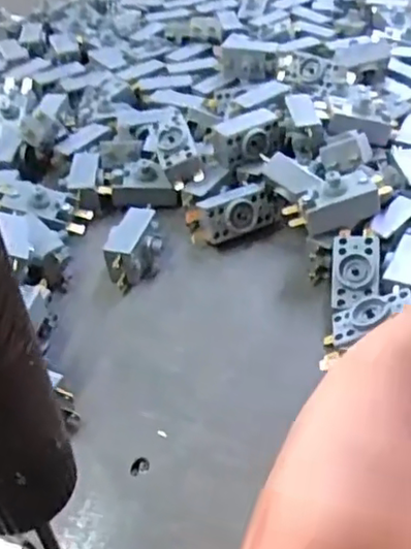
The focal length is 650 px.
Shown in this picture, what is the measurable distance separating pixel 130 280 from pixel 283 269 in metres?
0.099

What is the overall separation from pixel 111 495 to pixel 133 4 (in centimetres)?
55.2

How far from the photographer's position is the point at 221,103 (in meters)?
0.546

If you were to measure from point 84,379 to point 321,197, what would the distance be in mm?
175

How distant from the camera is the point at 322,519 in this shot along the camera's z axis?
172 millimetres

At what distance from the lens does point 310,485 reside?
17.8cm

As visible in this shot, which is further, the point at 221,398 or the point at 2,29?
the point at 2,29

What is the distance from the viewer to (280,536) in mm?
173

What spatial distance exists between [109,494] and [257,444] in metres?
0.076

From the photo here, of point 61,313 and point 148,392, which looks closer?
point 148,392

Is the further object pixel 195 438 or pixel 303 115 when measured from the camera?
pixel 303 115

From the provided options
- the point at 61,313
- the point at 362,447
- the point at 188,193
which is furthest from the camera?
the point at 188,193

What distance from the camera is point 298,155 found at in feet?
1.554

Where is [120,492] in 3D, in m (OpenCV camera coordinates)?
(-0.041, 0.105, 0.319)

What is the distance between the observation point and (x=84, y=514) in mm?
311

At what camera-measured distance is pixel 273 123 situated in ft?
1.528

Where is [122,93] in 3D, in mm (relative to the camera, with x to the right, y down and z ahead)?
(-69, -153, 563)

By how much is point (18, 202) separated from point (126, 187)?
7.4cm

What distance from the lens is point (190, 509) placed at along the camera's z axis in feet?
1.013

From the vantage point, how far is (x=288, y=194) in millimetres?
432

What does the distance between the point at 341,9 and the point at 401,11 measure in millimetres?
61

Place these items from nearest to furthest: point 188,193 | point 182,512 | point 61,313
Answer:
point 182,512 < point 61,313 < point 188,193

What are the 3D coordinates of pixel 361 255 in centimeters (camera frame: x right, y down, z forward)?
(9.2, -1.1, 37.9)
